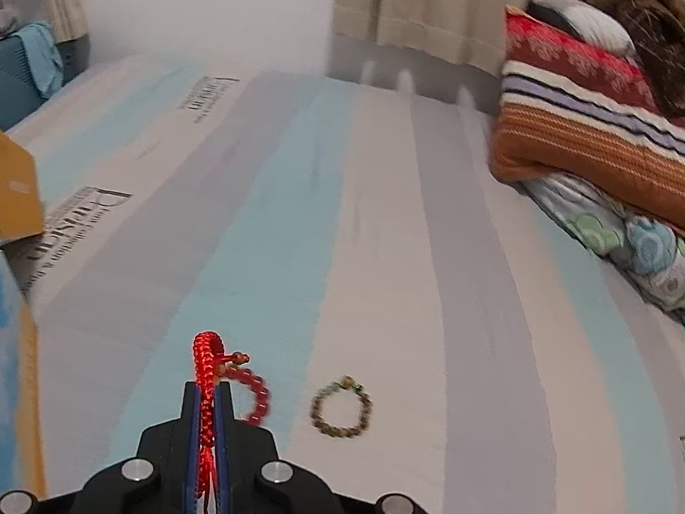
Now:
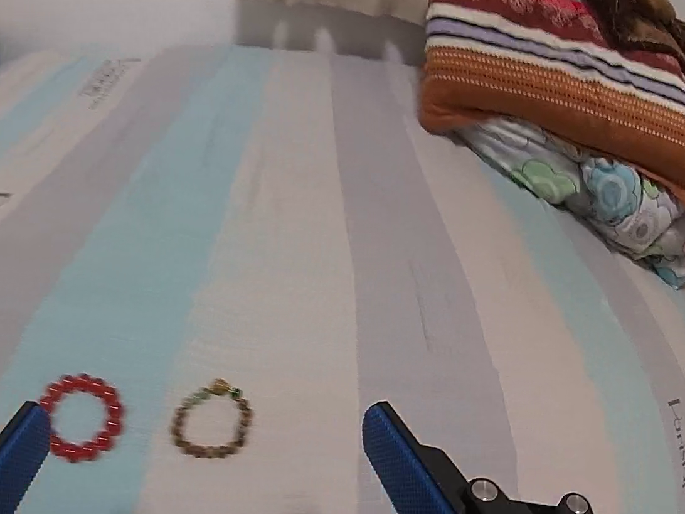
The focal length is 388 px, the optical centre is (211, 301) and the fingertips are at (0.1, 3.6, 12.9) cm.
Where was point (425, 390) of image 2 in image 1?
[492, 401]
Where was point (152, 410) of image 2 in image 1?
[293, 396]
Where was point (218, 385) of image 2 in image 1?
[346, 381]
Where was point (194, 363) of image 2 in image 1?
[325, 361]
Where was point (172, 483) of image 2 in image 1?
[313, 456]
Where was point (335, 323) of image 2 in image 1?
[428, 341]
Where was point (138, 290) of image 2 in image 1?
[272, 297]
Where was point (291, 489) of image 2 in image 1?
[401, 467]
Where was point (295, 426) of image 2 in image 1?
[402, 418]
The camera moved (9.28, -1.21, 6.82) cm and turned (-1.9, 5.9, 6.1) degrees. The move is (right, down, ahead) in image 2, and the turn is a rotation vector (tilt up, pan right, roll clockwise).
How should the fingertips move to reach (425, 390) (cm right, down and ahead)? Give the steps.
In image 1: (492, 401)
Lens distortion: too large to triangulate
Depth by eye ~ 28.5 cm
Right of the camera ~ 18.1 cm
Down from the camera ~ 7.5 cm
From the fingertips = (right, down, depth) - fingertips = (18.1, 7.5, 28.5) - (0.1, 3.6, 12.9) = (18.0, 3.9, 15.6) cm
Would closing now pinch that exact spot? no
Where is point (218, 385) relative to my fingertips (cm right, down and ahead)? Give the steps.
In image 1: (346, 381)
Lens distortion: too large to triangulate
Depth by eye ~ 29.0 cm
Right of the camera = (x - centre x) * depth / focal length = (218 - 211) * 29.0 / 388 = 0.5 cm
Down from the camera = (y - centre y) * depth / focal length = (385 - 301) * 29.0 / 388 = 6.3 cm
From the fingertips = (right, down, depth) - fingertips = (0.5, 6.3, 29.0) - (0.1, 3.6, 12.9) = (0.4, 2.7, 16.1) cm
Would closing now pinch that exact spot? no
